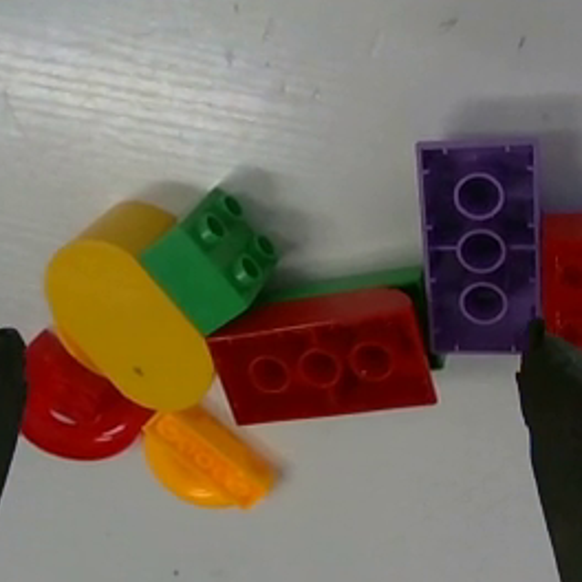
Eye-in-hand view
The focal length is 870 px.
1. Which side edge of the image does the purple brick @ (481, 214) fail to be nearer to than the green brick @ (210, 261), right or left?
left
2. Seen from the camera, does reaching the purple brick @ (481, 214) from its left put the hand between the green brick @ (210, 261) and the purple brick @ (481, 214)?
yes
